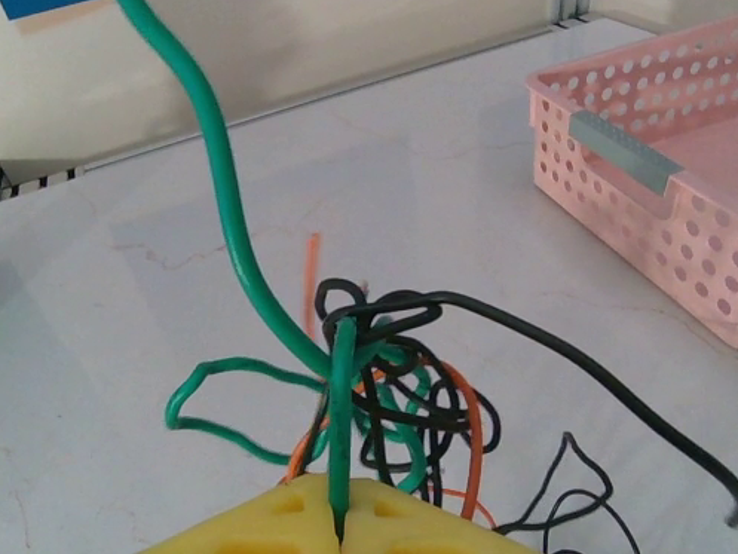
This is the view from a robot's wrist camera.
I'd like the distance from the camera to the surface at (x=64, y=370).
Estimated at 35.4 centimeters.
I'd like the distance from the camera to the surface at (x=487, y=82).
Estimated at 60.5 centimeters.
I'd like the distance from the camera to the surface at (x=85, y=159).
Estimated at 65.5 centimeters.
